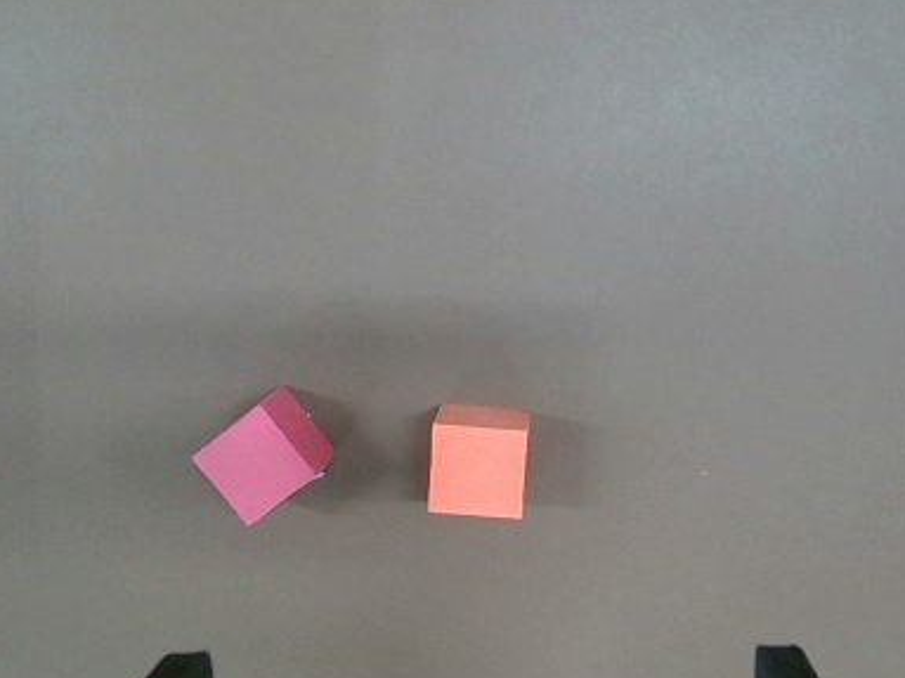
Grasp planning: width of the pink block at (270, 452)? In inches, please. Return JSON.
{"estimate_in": 2.9}
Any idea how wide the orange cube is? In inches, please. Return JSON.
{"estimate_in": 2.3}
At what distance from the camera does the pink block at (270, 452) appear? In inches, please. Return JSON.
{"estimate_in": 23.0}
